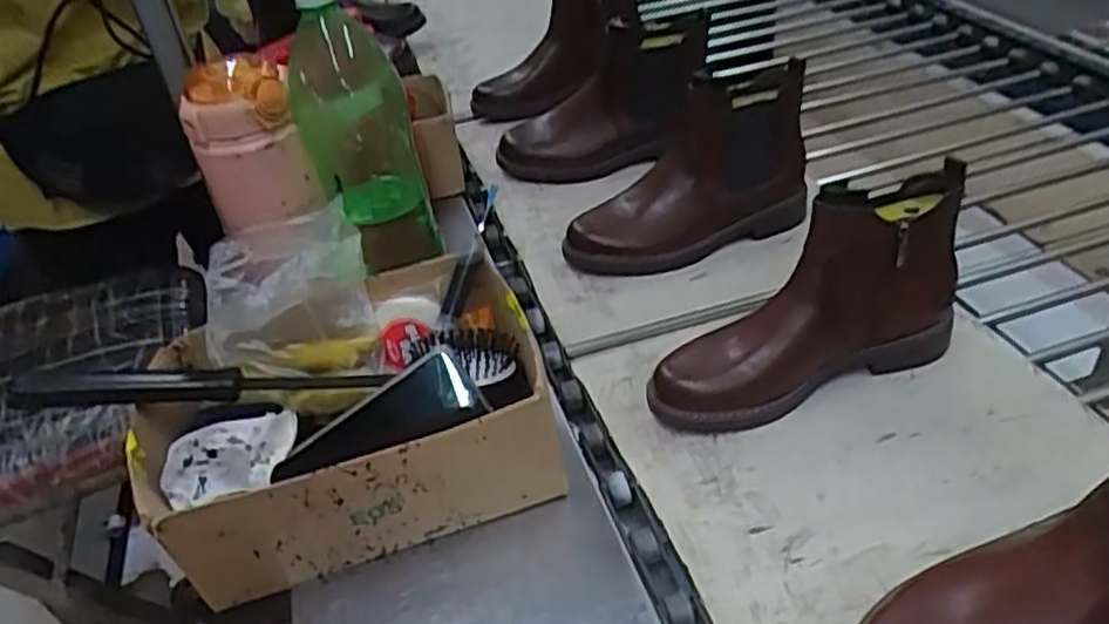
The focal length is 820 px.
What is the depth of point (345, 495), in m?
0.567
